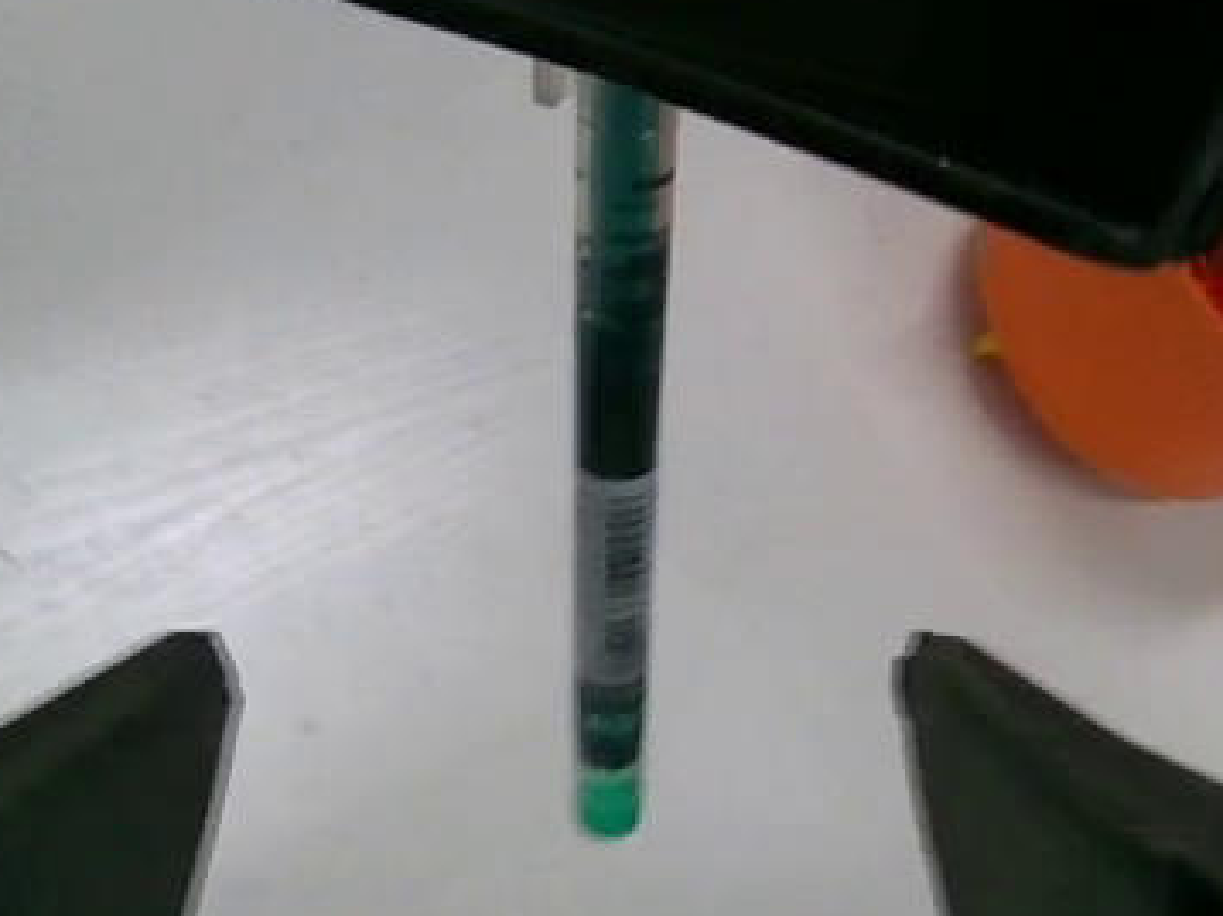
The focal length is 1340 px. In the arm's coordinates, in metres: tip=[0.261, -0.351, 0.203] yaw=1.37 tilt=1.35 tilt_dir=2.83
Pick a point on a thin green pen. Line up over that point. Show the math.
Thin green pen: at (623, 145)
Spot straight below the gripper: (245, 906)
Gap right in the image ≈ -0.008 m, ignoring height (the point only appears right of the landing spot because of the viewpoint)
Gap up in the image ≈ 0.043 m
Image right, in the arm's axes = (cos(yaw), sin(yaw)) = (cos(1.37), sin(1.37)) = (0.199, 0.980)
Image up, in the arm's axes = (-sin(yaw), cos(yaw)) = (-0.980, 0.199)
Move = gap right × image right + gap up × image up = -0.008 × (0.199, 0.980) + 0.043 × (-0.980, 0.199) = (-0.044, 0.001) m
Target = tip + move = (0.261, -0.351) + (-0.044, 0.001) = (0.217, -0.350) m
Distance to move = √((-0.044)² + 0.001²) = 0.044 m
Lined up before the move (within 0.02 m)? 0.044 ≥ 0.02, so no
